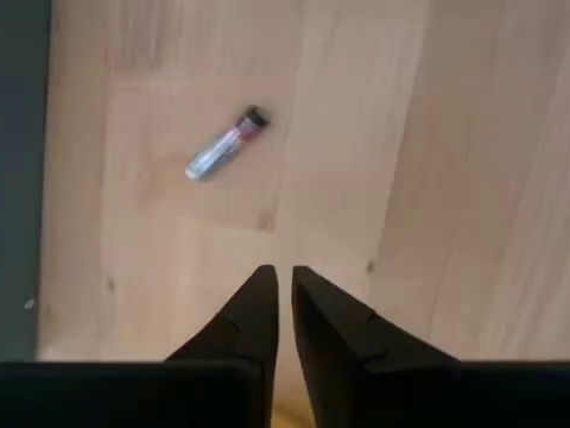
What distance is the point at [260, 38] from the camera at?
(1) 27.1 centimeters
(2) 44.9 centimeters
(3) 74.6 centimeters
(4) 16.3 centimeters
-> 4
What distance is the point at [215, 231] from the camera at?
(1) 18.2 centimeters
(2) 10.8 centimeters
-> 1
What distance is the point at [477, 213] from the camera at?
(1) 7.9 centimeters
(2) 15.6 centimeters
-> 2
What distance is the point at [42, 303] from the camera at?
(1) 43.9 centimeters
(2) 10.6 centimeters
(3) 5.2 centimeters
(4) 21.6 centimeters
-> 4
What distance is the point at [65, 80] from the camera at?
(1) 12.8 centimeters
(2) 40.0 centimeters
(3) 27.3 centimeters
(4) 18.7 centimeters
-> 4
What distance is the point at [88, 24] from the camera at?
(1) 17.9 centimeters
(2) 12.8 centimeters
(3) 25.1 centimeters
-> 1
